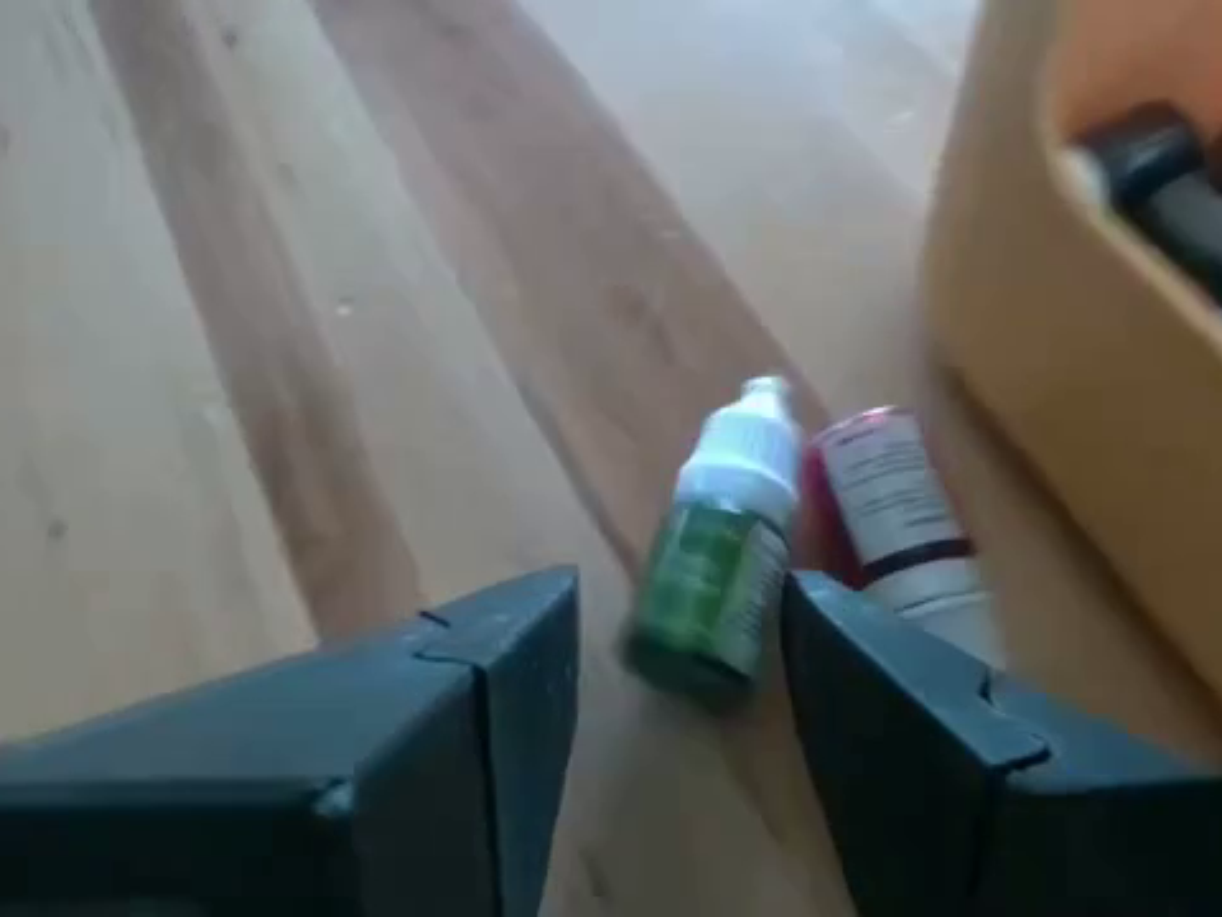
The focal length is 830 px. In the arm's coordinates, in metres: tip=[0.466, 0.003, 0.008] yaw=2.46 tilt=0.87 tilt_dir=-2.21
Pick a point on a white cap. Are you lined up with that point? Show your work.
White cap: pixel (742, 459)
Going straight down, the gripper lands at: (691, 601)
Offset right in the image ≈ 0.007 m
Offset up in the image ≈ 0.016 m
Image right, in the arm's axes = (cos(yaw), sin(yaw)) = (cos(2.46), sin(2.46)) = (-0.777, 0.630)
Image up, in the arm's axes = (-sin(yaw), cos(yaw)) = (-0.630, -0.777)
Move = offset right × image right + offset up × image up = 0.007 × (-0.777, 0.630) + 0.016 × (-0.630, -0.777) = (-0.016, -0.008) m
Goal = tip + move = (0.466, 0.003) + (-0.016, -0.008) = (0.450, -0.005) m
Distance to move = √((-0.016)² + (-0.008)²) = 0.018 m
Lined up (within 0.02 m)? 0.018 < 0.02, so yes
